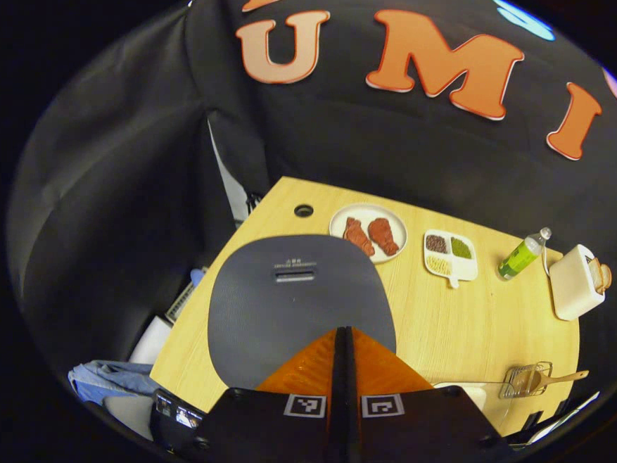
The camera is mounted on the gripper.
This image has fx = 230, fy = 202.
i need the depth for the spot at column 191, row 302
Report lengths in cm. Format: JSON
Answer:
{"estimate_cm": 50}
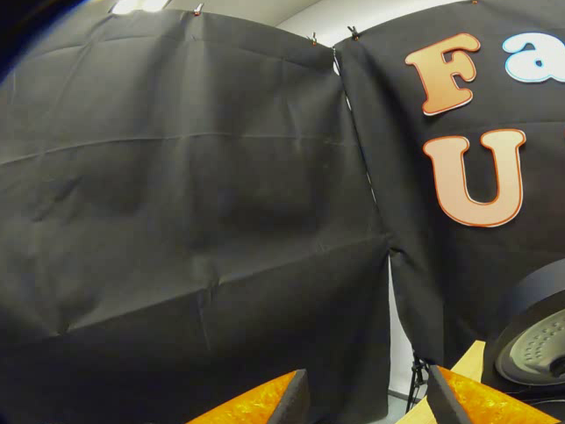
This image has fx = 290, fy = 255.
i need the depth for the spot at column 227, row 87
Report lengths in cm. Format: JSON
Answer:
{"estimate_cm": 73}
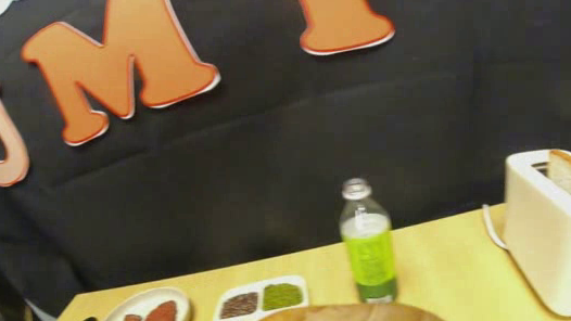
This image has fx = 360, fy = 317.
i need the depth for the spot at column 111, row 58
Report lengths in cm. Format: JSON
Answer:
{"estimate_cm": 57}
